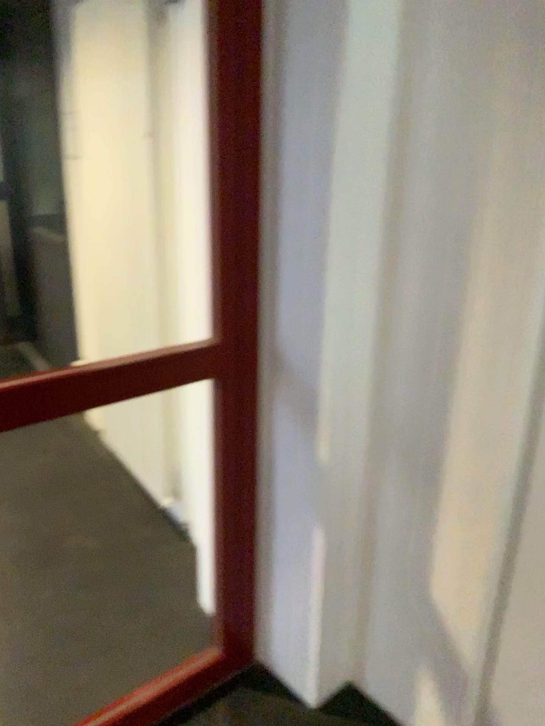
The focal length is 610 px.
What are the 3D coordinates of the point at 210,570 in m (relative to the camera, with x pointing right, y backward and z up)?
(-0.18, -1.81, -0.64)

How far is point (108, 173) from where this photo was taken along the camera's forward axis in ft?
7.84

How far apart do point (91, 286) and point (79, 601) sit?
1319mm

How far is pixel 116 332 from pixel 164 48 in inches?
42.5

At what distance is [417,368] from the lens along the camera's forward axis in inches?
57.2

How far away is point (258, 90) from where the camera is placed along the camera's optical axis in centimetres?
146

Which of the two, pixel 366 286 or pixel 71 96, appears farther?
pixel 71 96

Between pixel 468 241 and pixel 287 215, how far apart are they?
1.40 feet

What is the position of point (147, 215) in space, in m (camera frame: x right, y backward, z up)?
(-0.45, -2.21, 0.50)

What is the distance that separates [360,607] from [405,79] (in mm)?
1415

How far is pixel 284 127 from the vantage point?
1.41 meters

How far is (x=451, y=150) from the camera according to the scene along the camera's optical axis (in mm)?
1278

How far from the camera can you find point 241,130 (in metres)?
1.46

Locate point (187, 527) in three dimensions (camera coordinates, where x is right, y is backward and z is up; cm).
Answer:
(-35, -253, -71)

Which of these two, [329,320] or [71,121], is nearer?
[329,320]

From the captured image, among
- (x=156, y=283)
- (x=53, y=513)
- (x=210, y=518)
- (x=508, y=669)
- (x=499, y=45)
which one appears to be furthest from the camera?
(x=53, y=513)

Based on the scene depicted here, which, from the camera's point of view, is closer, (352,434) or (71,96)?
(352,434)

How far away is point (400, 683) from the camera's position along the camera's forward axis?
5.59 ft

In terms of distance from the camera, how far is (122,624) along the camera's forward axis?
84.0 inches

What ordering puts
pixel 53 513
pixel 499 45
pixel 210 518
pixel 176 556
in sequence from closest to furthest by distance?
1. pixel 499 45
2. pixel 210 518
3. pixel 176 556
4. pixel 53 513

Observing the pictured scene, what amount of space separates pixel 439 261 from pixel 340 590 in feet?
3.30

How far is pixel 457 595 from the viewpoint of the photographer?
1497 millimetres

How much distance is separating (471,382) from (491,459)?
0.58 ft
